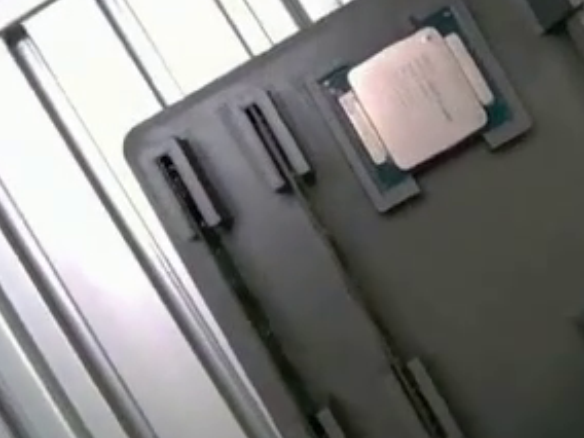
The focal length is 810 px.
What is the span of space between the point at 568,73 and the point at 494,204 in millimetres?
57

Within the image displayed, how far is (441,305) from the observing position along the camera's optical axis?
302 mm

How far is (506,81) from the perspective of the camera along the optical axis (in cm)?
29.0

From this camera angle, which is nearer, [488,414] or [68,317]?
[488,414]

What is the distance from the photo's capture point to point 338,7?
0.311 metres

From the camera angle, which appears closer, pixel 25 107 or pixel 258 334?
pixel 258 334

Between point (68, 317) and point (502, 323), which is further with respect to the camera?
point (68, 317)

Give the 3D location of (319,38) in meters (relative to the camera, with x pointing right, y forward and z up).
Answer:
(0.011, 0.305, 0.069)

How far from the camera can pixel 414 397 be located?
0.281m

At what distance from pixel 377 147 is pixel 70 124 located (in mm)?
122

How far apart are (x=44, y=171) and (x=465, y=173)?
163mm

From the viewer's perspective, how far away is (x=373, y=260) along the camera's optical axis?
30.4cm

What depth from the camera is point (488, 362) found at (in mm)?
301

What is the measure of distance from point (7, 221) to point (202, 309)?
85 mm

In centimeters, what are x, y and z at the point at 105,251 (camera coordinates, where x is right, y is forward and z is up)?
(-7.2, 31.9, -1.3)

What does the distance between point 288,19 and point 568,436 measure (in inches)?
7.48

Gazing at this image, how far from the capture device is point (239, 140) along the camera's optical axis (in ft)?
1.005

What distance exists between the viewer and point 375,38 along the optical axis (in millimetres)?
301

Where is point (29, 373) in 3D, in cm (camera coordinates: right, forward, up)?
(-10.2, 32.0, -6.0)

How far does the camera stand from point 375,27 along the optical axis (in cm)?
30.2

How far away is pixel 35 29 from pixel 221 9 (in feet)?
0.242
